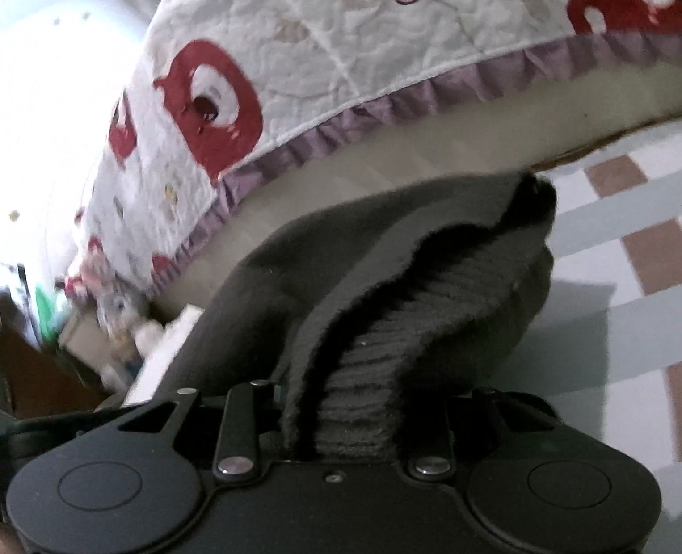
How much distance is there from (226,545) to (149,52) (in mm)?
649

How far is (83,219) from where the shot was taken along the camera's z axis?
1.030 m

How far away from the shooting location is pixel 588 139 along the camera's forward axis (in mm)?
311

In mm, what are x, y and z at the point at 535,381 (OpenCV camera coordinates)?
(147, 77, 210)

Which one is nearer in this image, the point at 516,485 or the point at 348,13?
the point at 516,485

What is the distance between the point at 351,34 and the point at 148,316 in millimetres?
1124

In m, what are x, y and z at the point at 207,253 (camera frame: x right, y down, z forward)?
(-0.313, -0.057, 0.740)

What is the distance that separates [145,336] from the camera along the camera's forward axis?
927mm

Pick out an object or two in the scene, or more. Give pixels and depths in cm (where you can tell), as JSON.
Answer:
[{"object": "sheet", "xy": [629, 261]}, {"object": "bear quilt", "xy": [316, 73], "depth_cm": 37.1}]

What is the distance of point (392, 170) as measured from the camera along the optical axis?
0.458 m

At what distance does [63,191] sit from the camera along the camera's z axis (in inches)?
46.17

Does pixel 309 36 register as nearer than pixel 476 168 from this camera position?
Yes

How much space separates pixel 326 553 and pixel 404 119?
431 millimetres

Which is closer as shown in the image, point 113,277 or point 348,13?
point 348,13

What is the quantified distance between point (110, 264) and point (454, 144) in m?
1.121

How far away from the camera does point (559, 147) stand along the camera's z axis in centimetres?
33.9

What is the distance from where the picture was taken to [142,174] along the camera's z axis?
0.613 m

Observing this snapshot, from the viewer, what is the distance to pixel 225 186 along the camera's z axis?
18.84 inches
